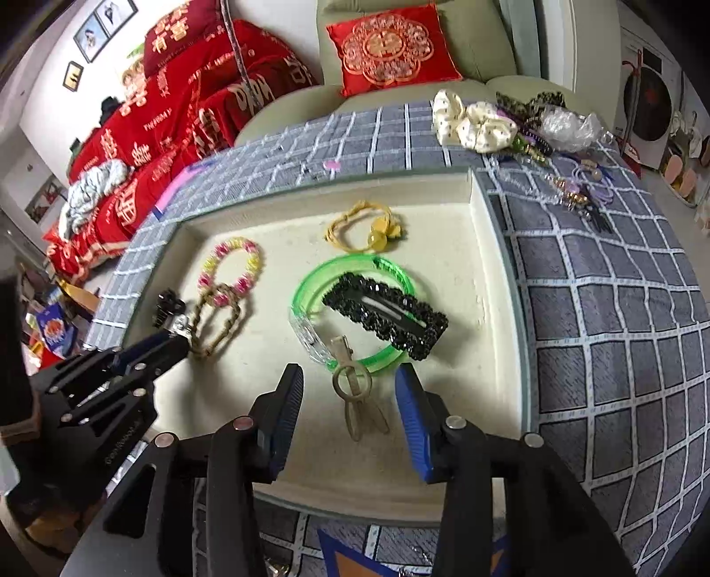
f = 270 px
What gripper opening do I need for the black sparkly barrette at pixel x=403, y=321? 0.027 metres
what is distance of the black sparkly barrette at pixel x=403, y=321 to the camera 0.136 metres
